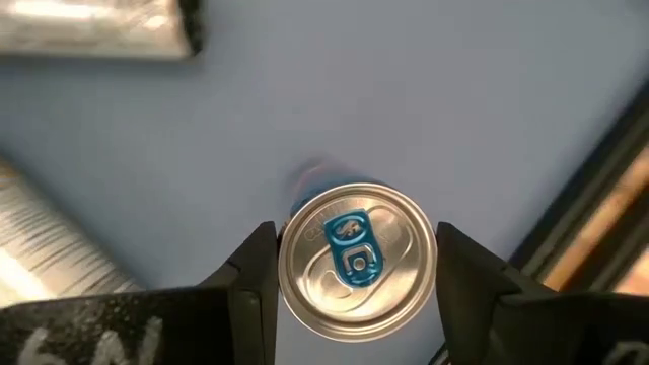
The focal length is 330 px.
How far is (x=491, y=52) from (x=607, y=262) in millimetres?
184

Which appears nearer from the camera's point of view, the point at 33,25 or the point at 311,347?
the point at 33,25

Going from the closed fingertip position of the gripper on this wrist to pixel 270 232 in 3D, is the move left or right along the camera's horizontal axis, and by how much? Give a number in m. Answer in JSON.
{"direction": "left", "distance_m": 0.028}

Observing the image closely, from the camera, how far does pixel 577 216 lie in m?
0.247

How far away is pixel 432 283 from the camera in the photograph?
0.339 ft

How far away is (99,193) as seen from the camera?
0.726 feet

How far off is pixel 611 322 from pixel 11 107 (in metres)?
0.303

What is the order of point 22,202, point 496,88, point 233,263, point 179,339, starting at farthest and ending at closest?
point 496,88
point 22,202
point 233,263
point 179,339

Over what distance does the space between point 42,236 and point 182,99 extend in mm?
114

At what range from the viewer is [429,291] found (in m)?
0.104

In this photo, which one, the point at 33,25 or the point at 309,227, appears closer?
the point at 309,227

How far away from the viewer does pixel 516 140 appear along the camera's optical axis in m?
0.245

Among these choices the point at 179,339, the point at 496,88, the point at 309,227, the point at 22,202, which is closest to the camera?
the point at 179,339

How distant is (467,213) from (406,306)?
0.166m

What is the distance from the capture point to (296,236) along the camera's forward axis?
0.101 m

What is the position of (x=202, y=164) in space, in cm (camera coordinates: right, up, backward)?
(-8.8, 1.2, -22.6)

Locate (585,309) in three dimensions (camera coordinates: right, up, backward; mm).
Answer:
(39, -19, -49)

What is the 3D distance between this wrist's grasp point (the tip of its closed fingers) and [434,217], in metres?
0.154

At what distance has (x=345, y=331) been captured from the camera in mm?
103

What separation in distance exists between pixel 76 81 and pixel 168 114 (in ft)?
0.200

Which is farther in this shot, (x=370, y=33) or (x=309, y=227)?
(x=370, y=33)

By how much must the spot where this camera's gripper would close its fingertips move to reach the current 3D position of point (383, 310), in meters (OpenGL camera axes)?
(0.007, -0.023, 0.004)

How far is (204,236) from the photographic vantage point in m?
0.232

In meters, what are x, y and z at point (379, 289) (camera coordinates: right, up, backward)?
(0.016, -0.034, -0.105)

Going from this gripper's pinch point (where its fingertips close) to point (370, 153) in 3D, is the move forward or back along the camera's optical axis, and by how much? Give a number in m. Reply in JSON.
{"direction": "forward", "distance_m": 0.127}

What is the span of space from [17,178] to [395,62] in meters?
0.264

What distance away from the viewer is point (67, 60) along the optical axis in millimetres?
209
